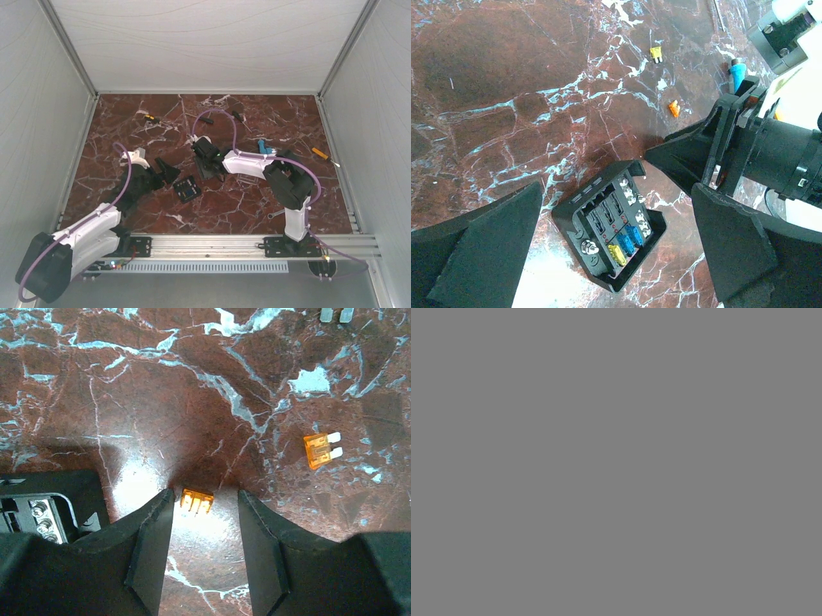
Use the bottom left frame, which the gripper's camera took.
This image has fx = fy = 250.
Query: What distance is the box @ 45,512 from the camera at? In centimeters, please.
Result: 13.0
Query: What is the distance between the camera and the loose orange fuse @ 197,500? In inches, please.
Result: 5.9
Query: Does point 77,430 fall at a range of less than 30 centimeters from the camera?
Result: yes
